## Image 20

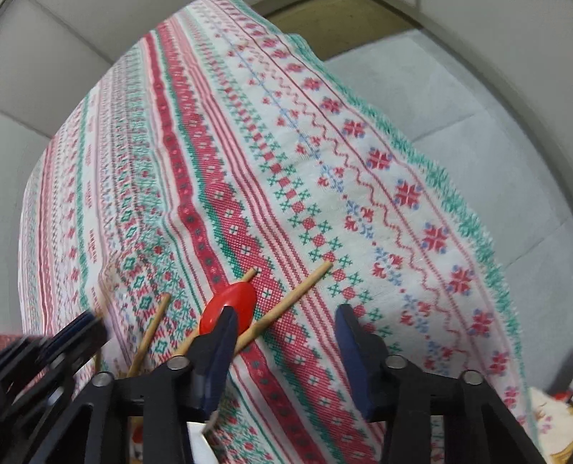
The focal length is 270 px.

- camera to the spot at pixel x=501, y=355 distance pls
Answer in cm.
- about 11.0 centimetres
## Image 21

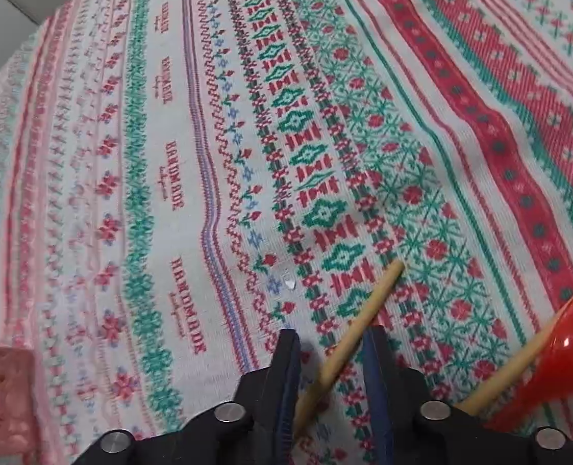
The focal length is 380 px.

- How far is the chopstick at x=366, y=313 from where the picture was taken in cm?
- about 12.2 centimetres
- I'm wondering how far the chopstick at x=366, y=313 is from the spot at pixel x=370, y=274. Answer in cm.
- about 1.4 centimetres
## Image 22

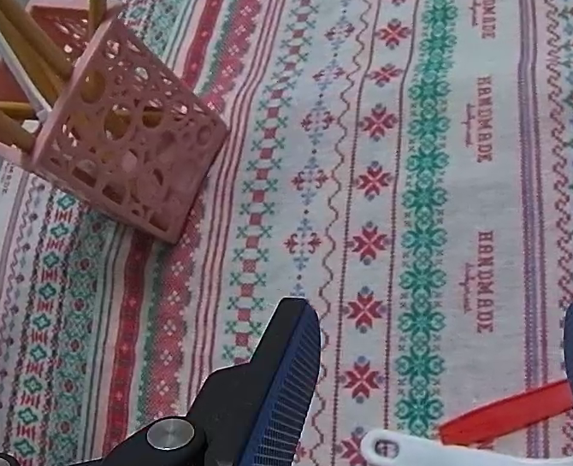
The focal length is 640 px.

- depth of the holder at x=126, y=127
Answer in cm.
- about 26.6 centimetres
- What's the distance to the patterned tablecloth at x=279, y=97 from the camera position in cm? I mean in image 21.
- about 16.8 centimetres
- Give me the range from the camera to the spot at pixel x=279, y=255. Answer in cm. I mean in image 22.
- about 28.1 centimetres
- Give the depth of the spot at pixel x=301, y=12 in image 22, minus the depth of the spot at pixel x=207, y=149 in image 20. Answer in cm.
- 14.0 centimetres
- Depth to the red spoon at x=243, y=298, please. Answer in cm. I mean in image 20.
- about 15.3 centimetres
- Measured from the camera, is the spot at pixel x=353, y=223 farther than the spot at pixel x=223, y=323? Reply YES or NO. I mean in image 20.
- YES
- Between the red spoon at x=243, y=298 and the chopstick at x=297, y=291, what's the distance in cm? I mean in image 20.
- about 3.2 centimetres
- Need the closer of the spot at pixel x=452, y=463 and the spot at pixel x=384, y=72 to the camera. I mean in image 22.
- the spot at pixel x=452, y=463
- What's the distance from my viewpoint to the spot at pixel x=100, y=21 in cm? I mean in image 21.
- about 27.5 centimetres
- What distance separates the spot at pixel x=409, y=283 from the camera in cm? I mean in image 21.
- about 12.2 centimetres
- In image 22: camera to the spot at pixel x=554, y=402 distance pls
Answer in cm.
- about 20.5 centimetres
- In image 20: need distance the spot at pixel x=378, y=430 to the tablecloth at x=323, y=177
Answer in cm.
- about 16.1 centimetres
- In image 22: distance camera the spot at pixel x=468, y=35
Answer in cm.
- about 28.0 centimetres
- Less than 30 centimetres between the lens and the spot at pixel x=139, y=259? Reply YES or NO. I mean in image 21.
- YES
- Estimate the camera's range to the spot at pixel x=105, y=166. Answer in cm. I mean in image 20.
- about 24.6 centimetres
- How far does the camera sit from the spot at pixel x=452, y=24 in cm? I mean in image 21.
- about 14.4 centimetres
